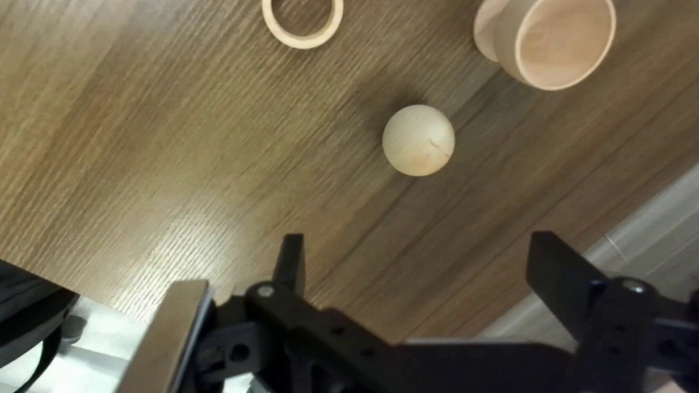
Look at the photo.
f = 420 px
Going by depth from the camera, is the spot at pixel 244,317 the nearer one relative to the cup located at 564,40? (Y/N)
Answer: Y.
If I drew a straight line from the sphere located at 419,140 to the cup located at 564,40, how long would it be, in cm? Roughly is fine. Write numbers in words.
Answer: Eight centimetres.
Distance of the spot at pixel 474,385 from the lens, in cm? Roughly is fine. Write numbers in words.
Answer: Eight centimetres.
Checking: how far is the sphere located at 419,140 from my camera right now, in cm? Roughly is fine. Write numbers in words.
Answer: Twenty-three centimetres.
